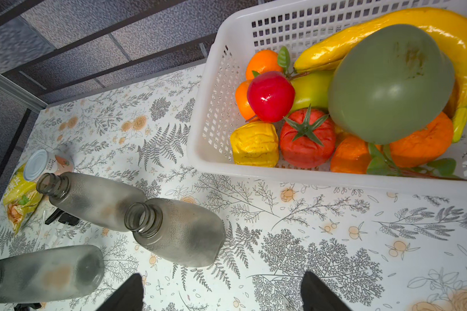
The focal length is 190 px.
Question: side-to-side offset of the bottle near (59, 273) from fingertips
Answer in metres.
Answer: 0.248 meters left.

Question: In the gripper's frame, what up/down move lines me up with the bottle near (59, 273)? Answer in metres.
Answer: 0.171 meters down.

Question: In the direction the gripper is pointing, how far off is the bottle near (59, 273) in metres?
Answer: 0.135 meters.

